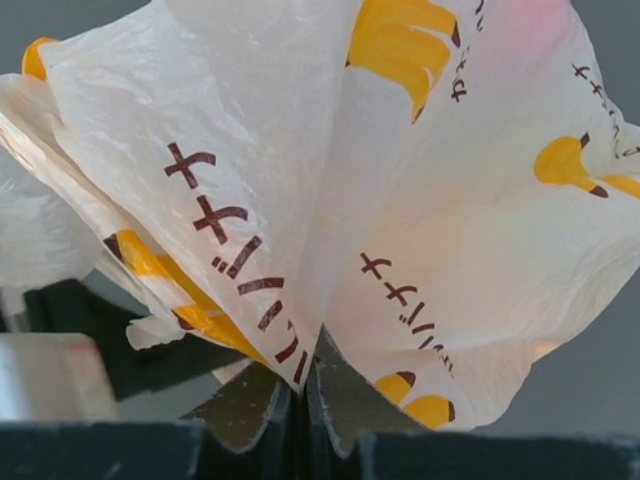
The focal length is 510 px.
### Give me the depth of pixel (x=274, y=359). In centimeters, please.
10.7cm

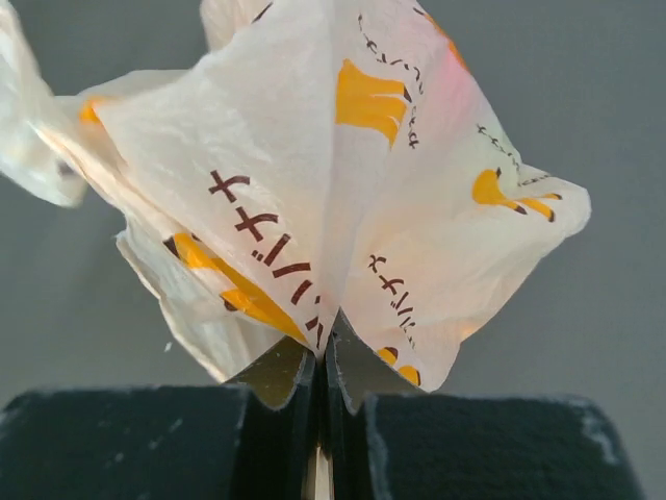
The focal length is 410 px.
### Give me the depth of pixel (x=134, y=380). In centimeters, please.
35.9cm

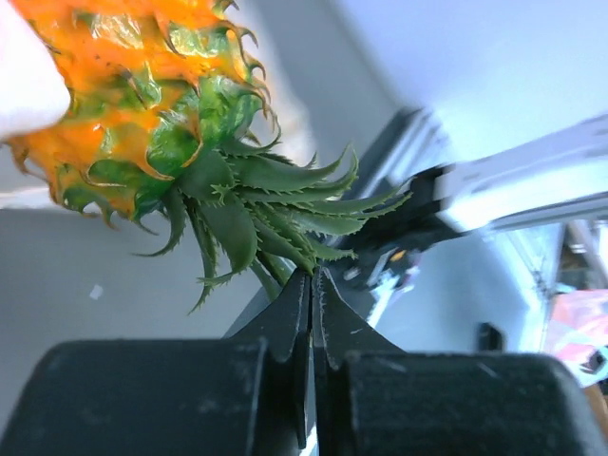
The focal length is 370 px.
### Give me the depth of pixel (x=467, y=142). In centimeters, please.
71.6cm

